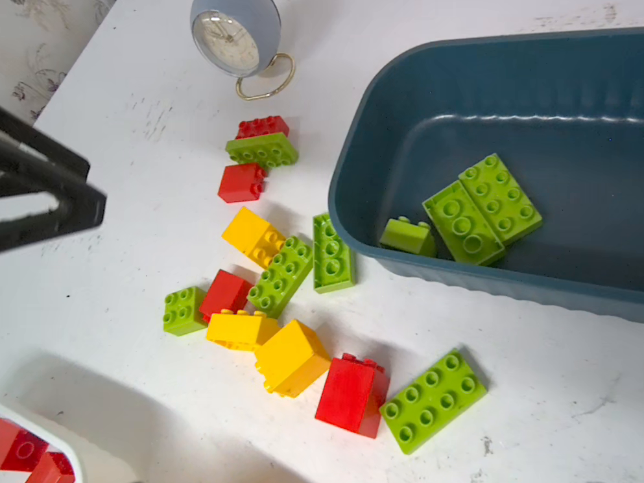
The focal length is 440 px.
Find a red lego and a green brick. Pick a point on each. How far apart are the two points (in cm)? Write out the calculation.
Red lego: pixel (354, 394), depth ≈ 27.4 cm
Green brick: pixel (440, 394), depth ≈ 27.5 cm
Offset in the image plane ≈ 5.4 cm
Depth offset = 27.5 − 27.4 = 0.1 cm
Total distance = √(offset in the image plane² + depth offset²) = √(5.4² + 0.1²) = 5.4 cm
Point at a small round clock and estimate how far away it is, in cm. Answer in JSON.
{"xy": [237, 24], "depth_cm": 41.8}
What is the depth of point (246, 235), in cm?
36.4
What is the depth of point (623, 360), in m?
0.254
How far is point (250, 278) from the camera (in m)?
0.386
